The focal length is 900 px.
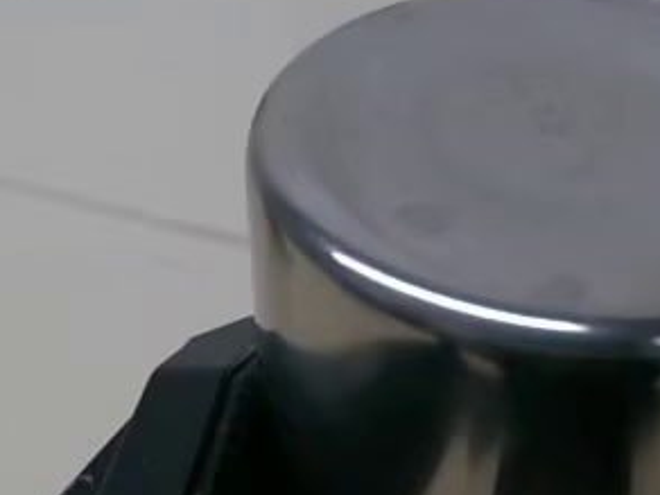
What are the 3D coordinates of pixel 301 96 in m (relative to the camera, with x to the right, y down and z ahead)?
(-0.002, -0.013, 0.076)

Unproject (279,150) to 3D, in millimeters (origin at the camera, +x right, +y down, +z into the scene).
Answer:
(-4, -7, 70)

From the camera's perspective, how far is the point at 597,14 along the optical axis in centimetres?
8.7

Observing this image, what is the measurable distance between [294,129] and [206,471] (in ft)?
0.090

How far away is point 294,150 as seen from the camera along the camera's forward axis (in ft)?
0.228

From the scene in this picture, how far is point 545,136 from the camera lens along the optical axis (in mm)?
72

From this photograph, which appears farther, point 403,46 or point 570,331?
point 403,46

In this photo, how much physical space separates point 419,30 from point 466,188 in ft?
0.083

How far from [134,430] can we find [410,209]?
0.028 m

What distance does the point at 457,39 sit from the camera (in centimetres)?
8.4

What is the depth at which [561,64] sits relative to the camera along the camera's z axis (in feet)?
0.263

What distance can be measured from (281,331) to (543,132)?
0.088ft

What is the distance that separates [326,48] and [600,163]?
1.11 inches

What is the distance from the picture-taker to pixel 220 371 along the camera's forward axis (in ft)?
0.253

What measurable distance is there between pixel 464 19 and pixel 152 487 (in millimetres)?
52

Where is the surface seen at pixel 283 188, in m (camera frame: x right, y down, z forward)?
(-0.003, -0.004, 0.066)

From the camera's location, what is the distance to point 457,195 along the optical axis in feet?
0.216

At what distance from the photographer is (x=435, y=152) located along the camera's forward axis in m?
0.070

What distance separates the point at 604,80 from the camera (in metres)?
0.078
